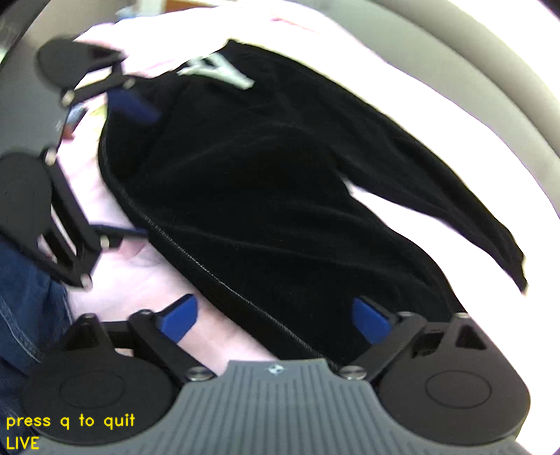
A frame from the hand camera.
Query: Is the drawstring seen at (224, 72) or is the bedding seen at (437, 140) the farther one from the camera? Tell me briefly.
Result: Farther: the bedding
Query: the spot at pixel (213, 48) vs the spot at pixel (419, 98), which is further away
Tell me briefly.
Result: The spot at pixel (419, 98).
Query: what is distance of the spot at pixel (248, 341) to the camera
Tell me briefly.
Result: Estimated at 316 millimeters.
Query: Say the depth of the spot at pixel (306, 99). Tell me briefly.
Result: Depth: 553 millimeters.
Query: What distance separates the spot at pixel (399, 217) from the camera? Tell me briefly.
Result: It's about 484 millimeters away.
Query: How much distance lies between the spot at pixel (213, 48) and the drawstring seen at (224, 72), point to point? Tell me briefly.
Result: Best guess: 118 millimeters.
